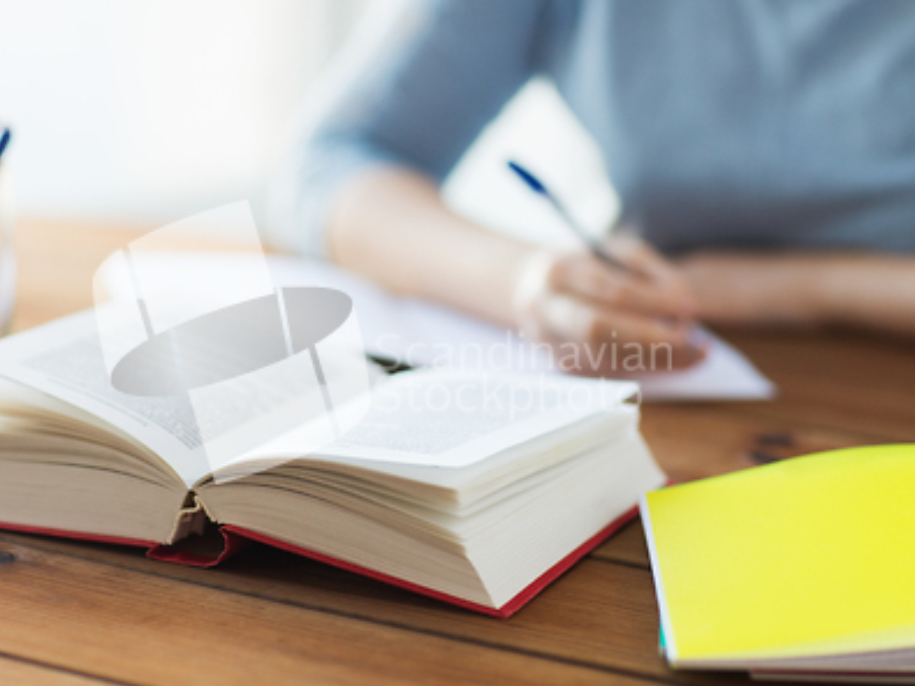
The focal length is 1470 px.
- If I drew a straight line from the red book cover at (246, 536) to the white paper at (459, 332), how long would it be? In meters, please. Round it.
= 0.28
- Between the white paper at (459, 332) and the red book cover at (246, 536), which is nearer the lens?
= red book cover
